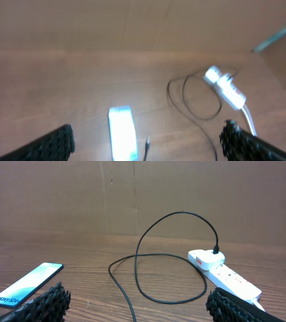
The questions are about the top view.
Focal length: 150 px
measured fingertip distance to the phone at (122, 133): 15.3 in
